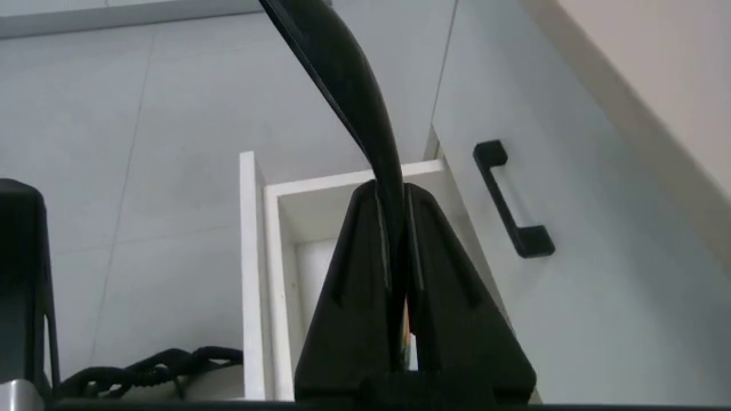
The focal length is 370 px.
Q: Of point (273, 99) and point (202, 381), which has the smaller depth?
A: point (202, 381)
Q: Of point (507, 262) and point (139, 78), which has the smaller depth?
A: point (507, 262)
Q: Of point (704, 208) and point (634, 354), which has the smaller depth?
A: point (704, 208)
Q: the depth at point (640, 107)?
A: 18.7 centimeters
